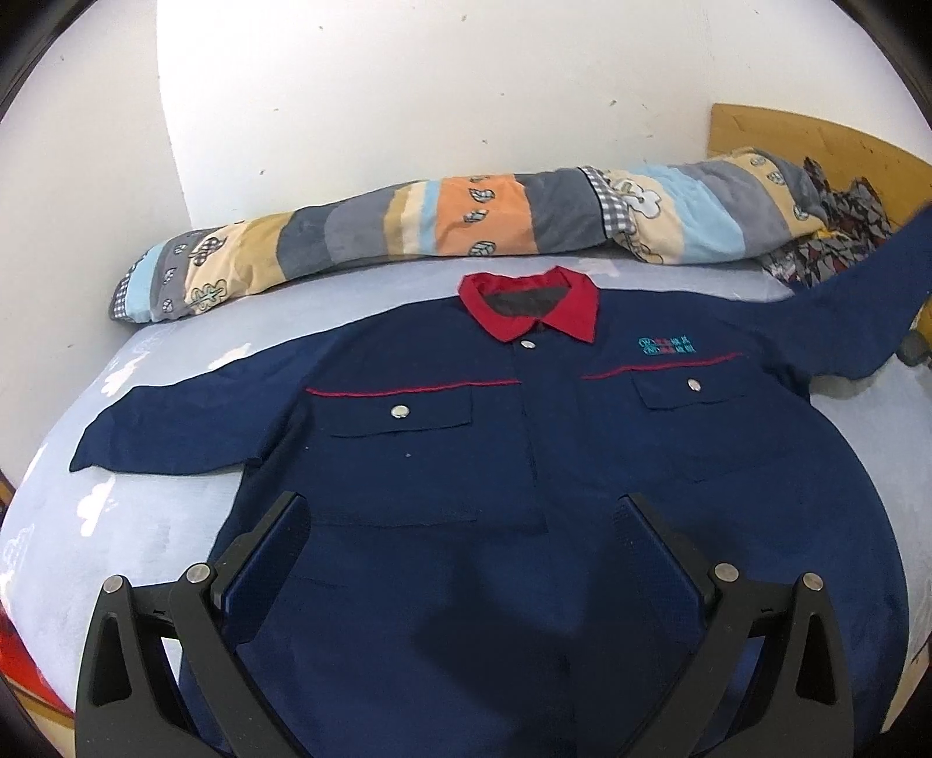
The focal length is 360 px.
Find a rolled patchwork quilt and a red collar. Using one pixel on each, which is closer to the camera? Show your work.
Rolled patchwork quilt: pixel (466, 222), depth ≈ 57.2 cm
Red collar: pixel (530, 304), depth ≈ 43.8 cm
Depths: 43.8 < 57.2
Closer: red collar
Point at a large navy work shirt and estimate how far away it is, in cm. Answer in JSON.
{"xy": [525, 467], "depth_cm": 25.6}
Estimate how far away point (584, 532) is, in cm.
20.9
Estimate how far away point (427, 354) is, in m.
0.378
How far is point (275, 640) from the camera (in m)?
0.163
